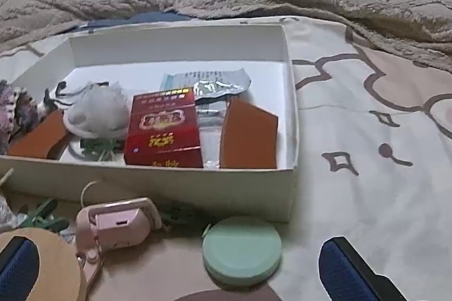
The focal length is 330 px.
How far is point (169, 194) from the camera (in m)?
0.216
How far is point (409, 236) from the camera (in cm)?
18.3
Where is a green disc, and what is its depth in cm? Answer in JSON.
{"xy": [242, 251], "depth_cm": 19.3}
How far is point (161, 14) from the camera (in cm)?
60.2
